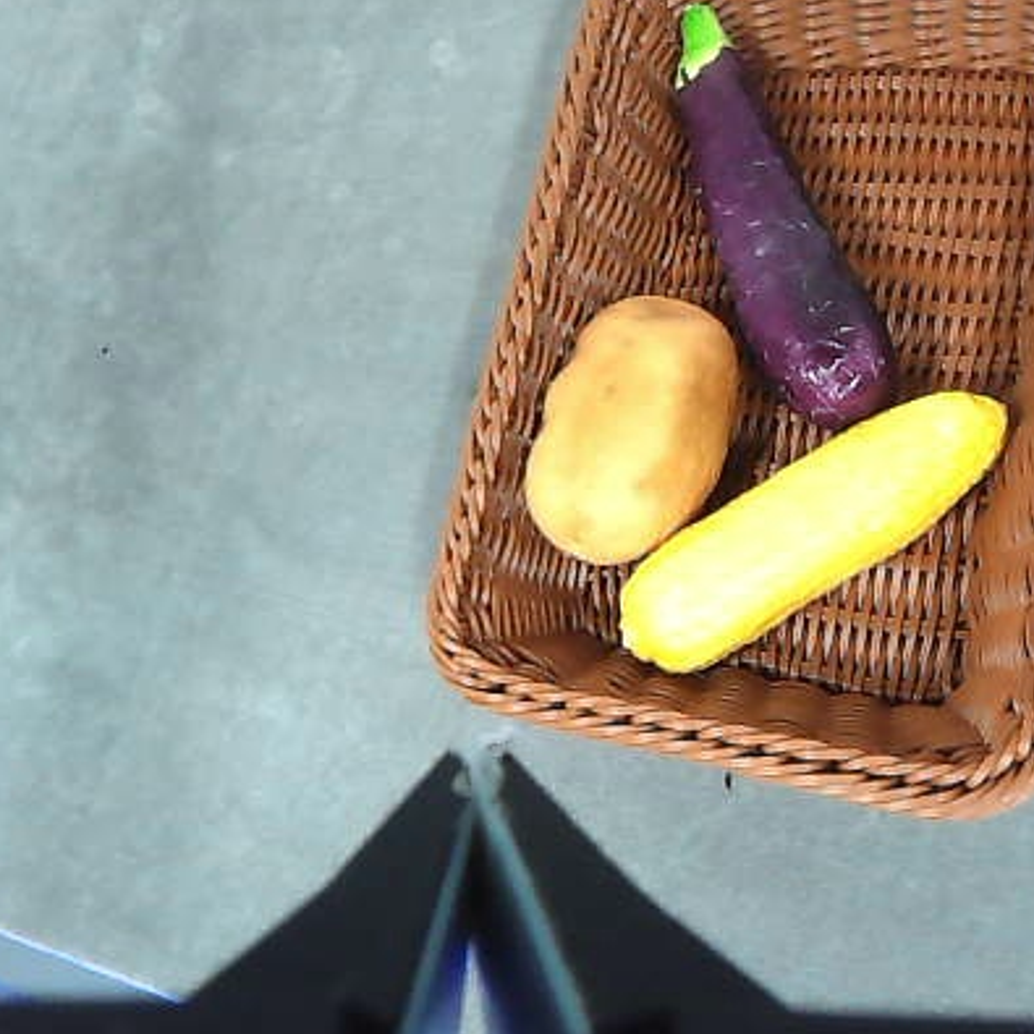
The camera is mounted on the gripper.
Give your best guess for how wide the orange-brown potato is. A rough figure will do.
around 6 centimetres
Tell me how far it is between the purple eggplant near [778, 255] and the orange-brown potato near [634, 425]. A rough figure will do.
around 8 centimetres
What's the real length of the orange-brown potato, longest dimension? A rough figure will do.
around 9 centimetres
